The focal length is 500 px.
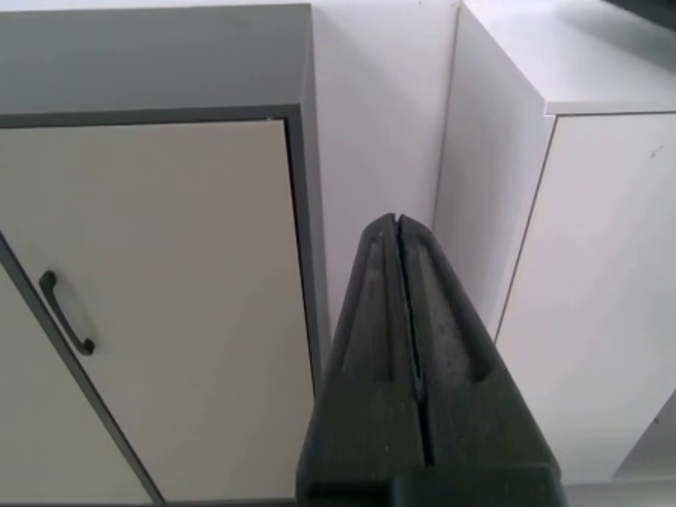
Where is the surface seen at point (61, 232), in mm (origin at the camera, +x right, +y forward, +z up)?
(-203, 371, 15)

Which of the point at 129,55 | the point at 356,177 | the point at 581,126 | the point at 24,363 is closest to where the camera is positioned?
the point at 581,126

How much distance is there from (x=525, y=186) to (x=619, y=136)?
0.07m

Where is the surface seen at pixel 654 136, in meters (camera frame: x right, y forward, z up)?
(0.212, 0.326, 0.078)

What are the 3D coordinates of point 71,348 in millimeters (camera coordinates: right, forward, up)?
(-243, 462, -87)

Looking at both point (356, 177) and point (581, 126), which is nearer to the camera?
point (581, 126)

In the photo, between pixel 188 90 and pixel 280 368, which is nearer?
pixel 188 90

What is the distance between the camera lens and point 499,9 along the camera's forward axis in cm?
47.3

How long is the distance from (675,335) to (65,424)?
639 millimetres

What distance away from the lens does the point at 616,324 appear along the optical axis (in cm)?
45.8

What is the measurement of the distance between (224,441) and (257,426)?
0.05m

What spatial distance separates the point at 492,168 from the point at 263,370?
0.921 ft

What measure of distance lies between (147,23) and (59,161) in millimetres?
191

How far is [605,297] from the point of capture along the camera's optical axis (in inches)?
17.01

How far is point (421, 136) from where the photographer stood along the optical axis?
61.3 centimetres

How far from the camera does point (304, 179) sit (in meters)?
0.34

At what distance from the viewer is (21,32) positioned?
444 mm

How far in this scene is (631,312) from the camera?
17.68 inches

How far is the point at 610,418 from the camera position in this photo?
582 mm

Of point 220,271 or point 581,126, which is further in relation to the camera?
point 220,271

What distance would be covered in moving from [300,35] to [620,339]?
41.1 cm

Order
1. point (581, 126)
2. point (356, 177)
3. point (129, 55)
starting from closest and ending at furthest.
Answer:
point (581, 126)
point (129, 55)
point (356, 177)

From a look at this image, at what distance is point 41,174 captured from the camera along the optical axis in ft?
1.11
